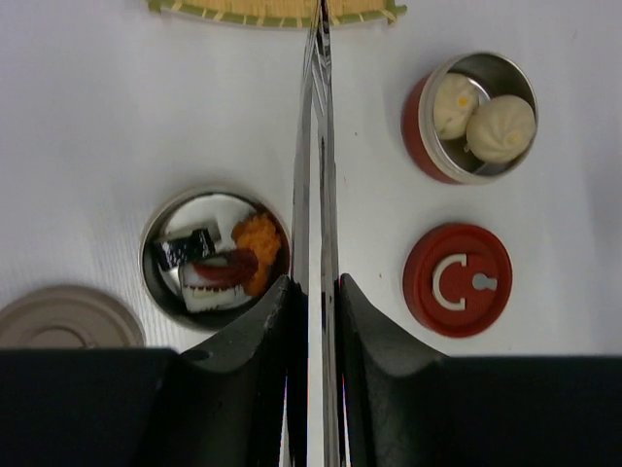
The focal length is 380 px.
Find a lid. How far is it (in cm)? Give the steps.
Pixel: (457, 286)
Edges: (432, 329), (483, 228)
Size in pixels = √((483 - 432)² + (329 - 228)²) = 113 px
Physical size ≈ 11.1 cm
Distance = focal length × physical size / size in pixels = 380 × 11.1 / 113 = 37.3 cm
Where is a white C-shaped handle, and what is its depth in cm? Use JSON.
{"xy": [459, 305], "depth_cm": 37.7}
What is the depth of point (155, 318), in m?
0.321
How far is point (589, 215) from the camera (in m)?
0.436
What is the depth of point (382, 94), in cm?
36.1
